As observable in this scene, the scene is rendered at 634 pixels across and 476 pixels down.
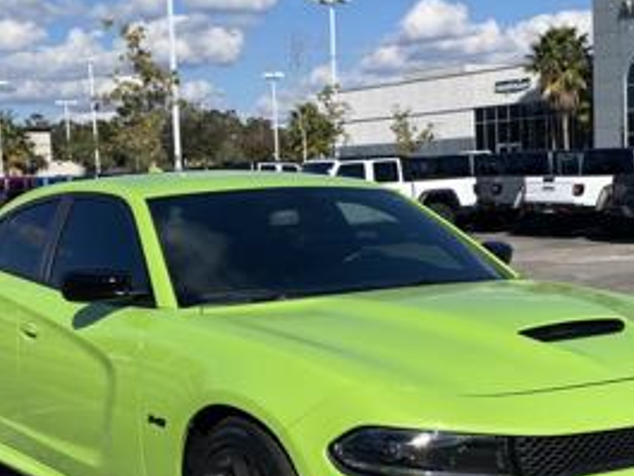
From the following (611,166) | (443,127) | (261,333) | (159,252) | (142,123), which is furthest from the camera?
(443,127)

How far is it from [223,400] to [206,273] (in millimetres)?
887

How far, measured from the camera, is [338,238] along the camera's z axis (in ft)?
15.8

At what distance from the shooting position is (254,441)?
11.8ft

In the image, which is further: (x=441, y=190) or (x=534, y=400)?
(x=441, y=190)

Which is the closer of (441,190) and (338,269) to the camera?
(338,269)

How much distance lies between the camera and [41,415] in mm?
5051

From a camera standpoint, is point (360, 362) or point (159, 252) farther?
point (159, 252)

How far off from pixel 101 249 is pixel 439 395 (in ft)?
6.90

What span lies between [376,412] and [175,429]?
95cm

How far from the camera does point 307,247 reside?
4.72 meters

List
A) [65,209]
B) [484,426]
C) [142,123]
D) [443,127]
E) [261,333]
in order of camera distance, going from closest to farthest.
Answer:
[484,426], [261,333], [65,209], [142,123], [443,127]

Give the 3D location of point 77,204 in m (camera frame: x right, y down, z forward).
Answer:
(-1.04, -0.14, 5.36)

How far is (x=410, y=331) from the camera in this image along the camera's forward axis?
3.78 meters

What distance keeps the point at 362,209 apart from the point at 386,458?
1972mm

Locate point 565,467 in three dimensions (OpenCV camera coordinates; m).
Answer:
(0.68, 0.62, 3.23)

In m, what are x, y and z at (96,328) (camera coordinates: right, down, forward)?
(-0.82, 0.34, 4.57)

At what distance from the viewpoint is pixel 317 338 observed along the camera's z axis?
375cm

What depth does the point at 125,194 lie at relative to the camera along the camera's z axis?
495 cm

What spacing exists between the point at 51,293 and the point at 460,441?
8.04 ft

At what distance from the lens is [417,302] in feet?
13.7

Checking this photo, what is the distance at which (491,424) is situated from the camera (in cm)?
321

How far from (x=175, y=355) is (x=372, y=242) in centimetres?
117
